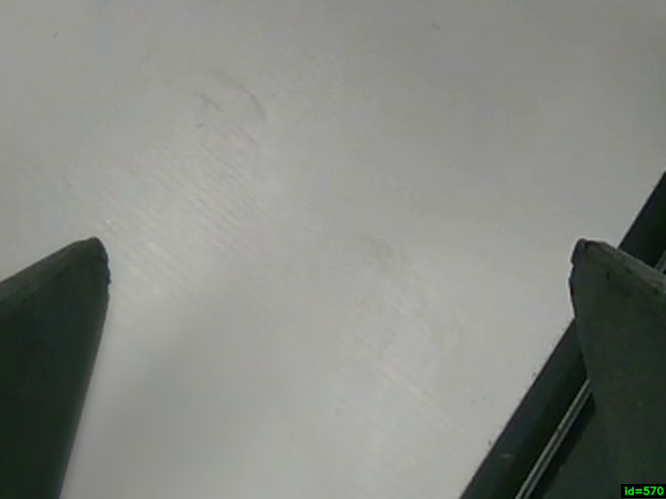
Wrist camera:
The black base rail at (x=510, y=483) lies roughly 32.4 centimetres from the fingertips.
